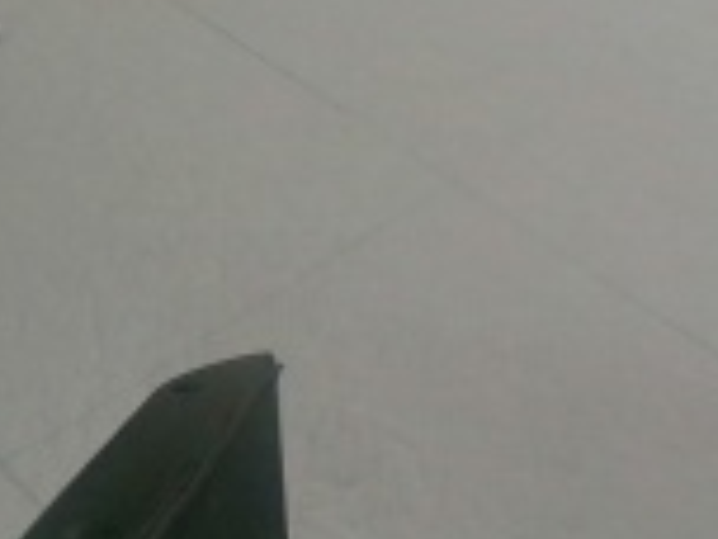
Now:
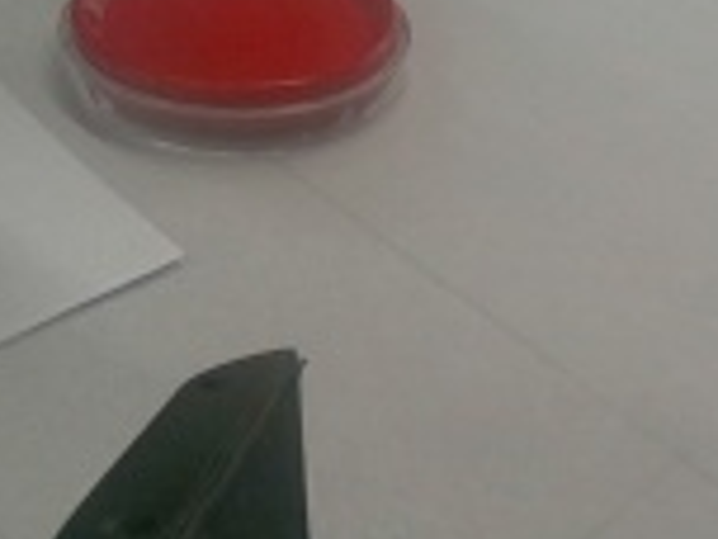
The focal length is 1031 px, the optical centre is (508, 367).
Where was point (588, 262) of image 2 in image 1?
[402, 32]
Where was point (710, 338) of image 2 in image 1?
[512, 91]
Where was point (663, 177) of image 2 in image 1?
out of view
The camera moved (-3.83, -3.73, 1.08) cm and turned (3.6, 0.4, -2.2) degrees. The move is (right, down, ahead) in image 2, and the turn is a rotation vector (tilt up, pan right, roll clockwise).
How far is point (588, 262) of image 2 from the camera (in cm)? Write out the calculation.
Match in image 1: (402, 32)
Lens distortion: small
Corrected for the turn = (402, 32) rotated by (-3.6, -0.4, 2.2) degrees = (408, 98)
Disparity in x = 408 - 588 = -180 px
Pixels from centre = 408 - 508 = -100 px
Depth = (focal length * move right - pixels from centre * move ahead) / disparity = (1031 * (-3.83) - (-100) * 1.08) / (-180) = (-3948.73 - (-108)) / (-180) = -3840.73 / (-180) = 21.3 cm
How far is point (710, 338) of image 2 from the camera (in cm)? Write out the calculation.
Match in image 1: (512, 91)
Lens distortion: small
Corrected for the turn = (512, 91) rotated by (-3.6, -0.4, 2.2) degrees = (514, 160)
Disparity in x = 514 - 710 = -196 px
Pixels from centre = 514 - 508 = 6 px
Depth = (focal length * move right - pixels from centre * move ahead) / disparity = (1031 * (-3.83) - 6 * 1.08) / (-196) = (-3948.73 - 6.48) / (-196) = -3955.21 / (-196) = 20.2 cm
